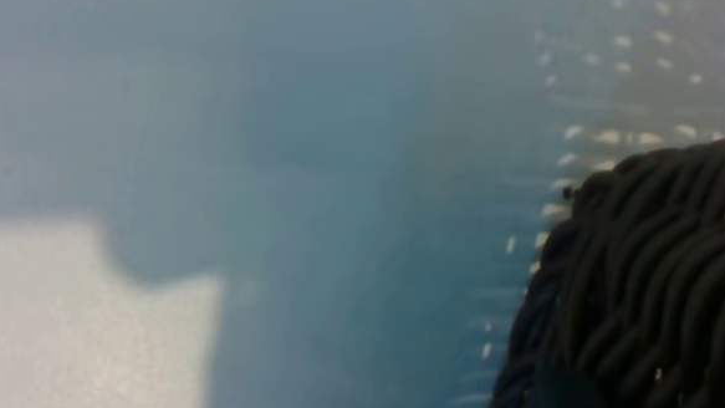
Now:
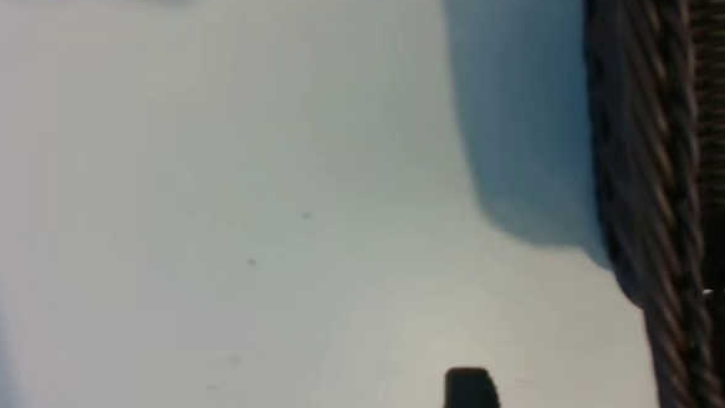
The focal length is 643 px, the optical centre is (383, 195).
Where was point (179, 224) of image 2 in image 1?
out of view
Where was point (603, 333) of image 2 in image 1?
out of view
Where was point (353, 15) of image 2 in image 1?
[174, 194]
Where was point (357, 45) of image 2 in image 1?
[166, 256]
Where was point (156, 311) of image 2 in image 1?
out of view
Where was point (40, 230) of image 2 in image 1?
out of view
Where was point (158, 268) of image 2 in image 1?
out of view
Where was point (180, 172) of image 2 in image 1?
out of view
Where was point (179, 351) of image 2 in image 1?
out of view
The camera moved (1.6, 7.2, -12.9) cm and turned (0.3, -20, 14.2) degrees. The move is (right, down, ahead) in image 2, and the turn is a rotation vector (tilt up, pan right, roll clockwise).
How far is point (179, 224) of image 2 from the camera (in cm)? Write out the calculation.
Same point in image 1: out of view, so can't triangulate
Depth by eye ~ 24.3 cm
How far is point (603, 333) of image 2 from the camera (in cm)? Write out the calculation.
Same point in image 1: out of view, so can't triangulate
Depth by eye ~ 28.2 cm
